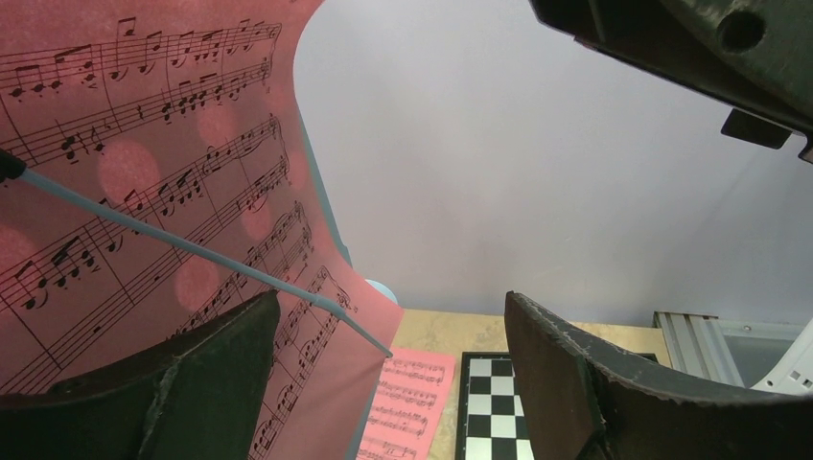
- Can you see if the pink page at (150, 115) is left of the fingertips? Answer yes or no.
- yes
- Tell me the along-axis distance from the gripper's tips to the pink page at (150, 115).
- approximately 3.2 cm
